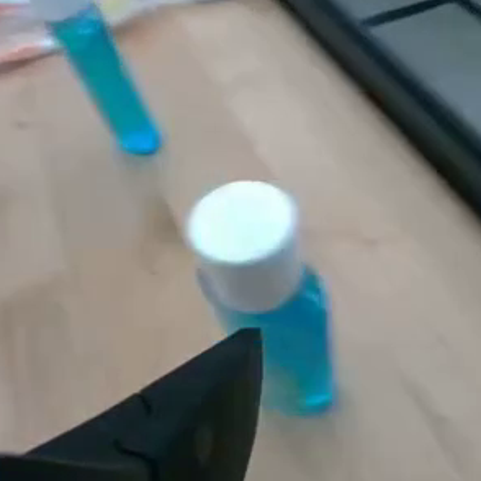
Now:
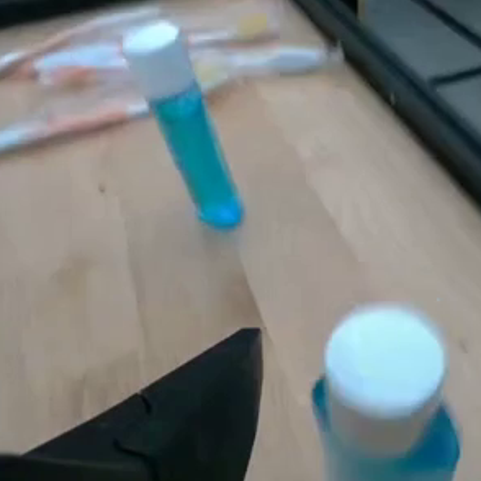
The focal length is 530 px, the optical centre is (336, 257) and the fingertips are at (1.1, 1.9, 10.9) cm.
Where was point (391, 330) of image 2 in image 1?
[248, 197]
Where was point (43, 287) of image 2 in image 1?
out of view
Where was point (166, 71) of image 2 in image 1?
out of view
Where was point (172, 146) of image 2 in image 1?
[85, 78]
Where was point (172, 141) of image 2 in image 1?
[84, 72]
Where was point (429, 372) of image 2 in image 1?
[278, 227]
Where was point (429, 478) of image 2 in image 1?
[307, 333]
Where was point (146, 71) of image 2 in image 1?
out of view
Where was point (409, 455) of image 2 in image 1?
[280, 307]
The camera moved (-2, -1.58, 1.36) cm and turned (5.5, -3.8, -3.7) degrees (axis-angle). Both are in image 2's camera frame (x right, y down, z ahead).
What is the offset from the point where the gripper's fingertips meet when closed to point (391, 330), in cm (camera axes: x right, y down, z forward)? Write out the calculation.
Same point in image 1: (248, 197)
Lens distortion: small
Without the rotation = (248, 197) rotated by (-5.5, 3.8, 3.7) degrees = (287, 244)
Disparity in x = 287 − 391 = -104 px
Pixels from centre = 287 − 336 = -49 px
Depth = (focal length × move right − pixels from centre × move ahead) / disparity = (530 × (-2) − (-49) × 1.36) / (-104) = (-1060 − (-66.64)) / (-104) = -993.36 / (-104) = 9.6 cm
Right of the camera = (x − centre x) × depth / focal length = (391 − 336) × 9.6 / 530 = 1.0 cm
Down from the camera = (y − centre y) × depth / focal length = (330 − 257) × 9.6 / 530 = 1.3 cm
From the fingertips = (right, down, depth) − fingertips = (1.0, 1.3, 9.6) − (1.1, 1.9, 10.9) = (-0.1, -0.6, -1.3) cm
Between the fingers? yes
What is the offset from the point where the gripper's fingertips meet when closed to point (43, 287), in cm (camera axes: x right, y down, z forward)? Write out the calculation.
Same point in image 1: out of view, so can't triangulate
Depth ≈ 23.0 cm
Right of the camera = (x − centre x) × depth / focal length = (43 − 336) × 23.0 / 530 = -12.7 cm
Down from the camera = (y − centre y) × depth / focal length = (287 − 257) × 23.0 / 530 = 1.3 cm
From the fingertips = (right, down, depth) − fingertips = (-12.7, 1.3, 23.0) − (1.1, 1.9, 10.9) = (-13.8, -0.6, 12.1) cm
Between the fingers? no
